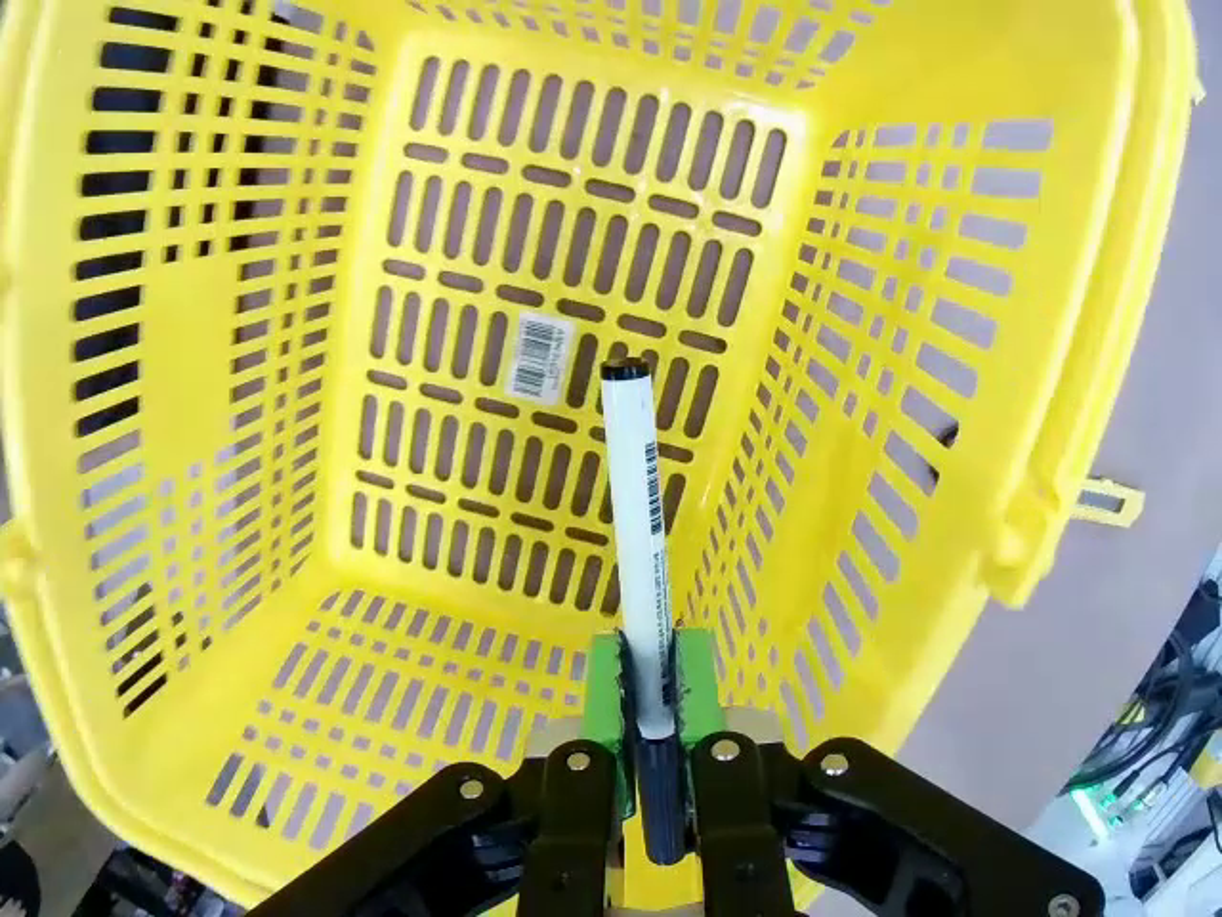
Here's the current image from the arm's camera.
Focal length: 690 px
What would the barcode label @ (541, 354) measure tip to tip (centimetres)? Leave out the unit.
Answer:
3.8
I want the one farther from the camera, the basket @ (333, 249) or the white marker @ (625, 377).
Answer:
basket
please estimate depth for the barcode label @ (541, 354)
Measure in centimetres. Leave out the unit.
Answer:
30.4
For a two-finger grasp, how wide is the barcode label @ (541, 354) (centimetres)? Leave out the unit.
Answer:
2.4
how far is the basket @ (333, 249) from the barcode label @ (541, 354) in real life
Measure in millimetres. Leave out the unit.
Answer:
105
